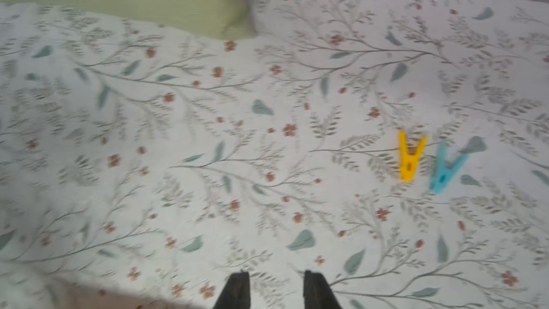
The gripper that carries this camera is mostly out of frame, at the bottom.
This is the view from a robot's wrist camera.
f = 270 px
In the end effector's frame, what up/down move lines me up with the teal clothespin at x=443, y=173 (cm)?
down by 8.3 cm
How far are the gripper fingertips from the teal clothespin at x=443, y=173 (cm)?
28.0 cm
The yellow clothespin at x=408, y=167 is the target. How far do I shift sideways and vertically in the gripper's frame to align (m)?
right by 0.152 m, then down by 0.081 m
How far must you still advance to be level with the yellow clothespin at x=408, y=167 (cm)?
20.2 cm
